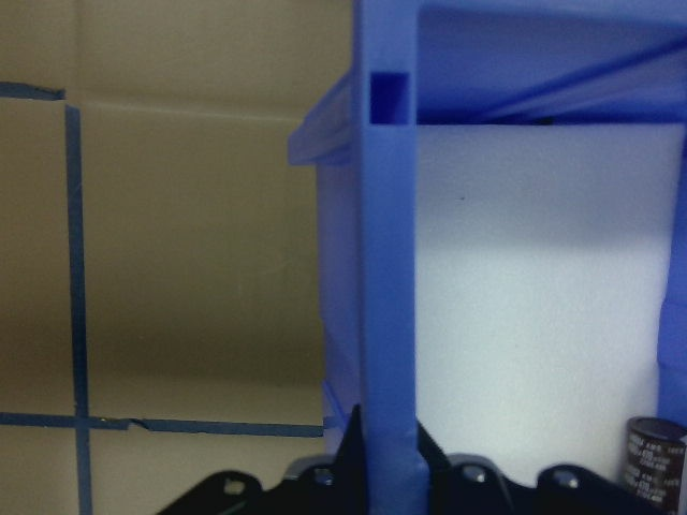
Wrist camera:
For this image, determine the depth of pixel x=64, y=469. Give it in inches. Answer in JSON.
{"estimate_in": 15.0}
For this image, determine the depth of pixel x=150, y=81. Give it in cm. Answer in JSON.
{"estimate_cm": 33.8}
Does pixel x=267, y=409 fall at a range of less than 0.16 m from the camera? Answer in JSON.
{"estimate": false}
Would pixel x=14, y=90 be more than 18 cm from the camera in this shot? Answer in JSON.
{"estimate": true}
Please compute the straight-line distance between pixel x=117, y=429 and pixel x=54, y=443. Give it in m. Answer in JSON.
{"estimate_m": 0.050}
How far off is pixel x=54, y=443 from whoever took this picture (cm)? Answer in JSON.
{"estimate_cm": 37.8}
